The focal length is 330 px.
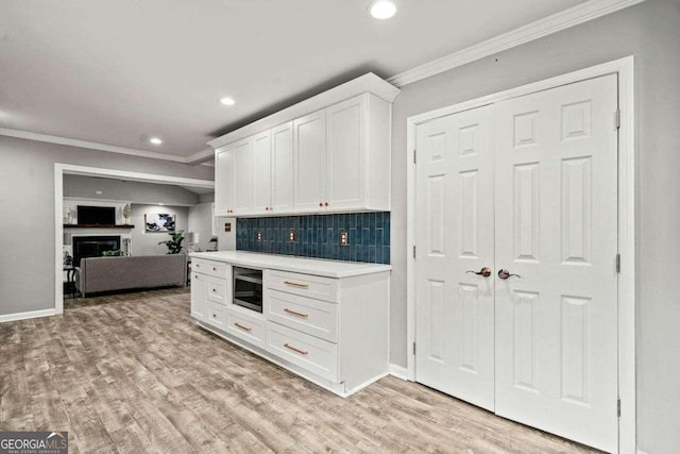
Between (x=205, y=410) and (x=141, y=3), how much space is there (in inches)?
102

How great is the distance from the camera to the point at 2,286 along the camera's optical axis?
14.6 ft

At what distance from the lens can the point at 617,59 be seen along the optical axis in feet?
6.02

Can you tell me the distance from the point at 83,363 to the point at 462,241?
11.6 ft

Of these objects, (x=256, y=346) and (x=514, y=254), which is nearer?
(x=514, y=254)

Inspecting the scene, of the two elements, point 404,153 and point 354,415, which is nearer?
point 354,415

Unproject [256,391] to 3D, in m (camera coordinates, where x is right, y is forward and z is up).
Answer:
(-0.64, 2.52, -1.26)

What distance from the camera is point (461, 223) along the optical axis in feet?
7.91

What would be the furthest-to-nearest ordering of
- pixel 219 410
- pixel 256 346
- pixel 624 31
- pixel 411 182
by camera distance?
pixel 256 346 → pixel 411 182 → pixel 219 410 → pixel 624 31

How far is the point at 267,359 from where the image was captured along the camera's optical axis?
312cm

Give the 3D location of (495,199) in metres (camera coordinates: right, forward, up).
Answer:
(1.06, 2.24, 0.19)

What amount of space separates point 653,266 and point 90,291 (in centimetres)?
777

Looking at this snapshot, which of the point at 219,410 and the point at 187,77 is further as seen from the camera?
the point at 187,77

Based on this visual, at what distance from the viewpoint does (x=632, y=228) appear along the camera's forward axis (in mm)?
1779

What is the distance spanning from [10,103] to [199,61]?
99.1 inches

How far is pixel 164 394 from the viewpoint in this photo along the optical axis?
97.1 inches

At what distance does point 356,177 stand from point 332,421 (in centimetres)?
179

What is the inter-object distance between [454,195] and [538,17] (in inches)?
46.9

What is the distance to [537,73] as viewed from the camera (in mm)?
2117

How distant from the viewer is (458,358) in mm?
2412

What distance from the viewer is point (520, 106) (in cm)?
215

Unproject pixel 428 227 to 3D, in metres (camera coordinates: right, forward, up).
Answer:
(0.70, 2.58, 0.00)

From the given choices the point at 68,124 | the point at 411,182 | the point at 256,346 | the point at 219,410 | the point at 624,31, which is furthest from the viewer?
the point at 68,124
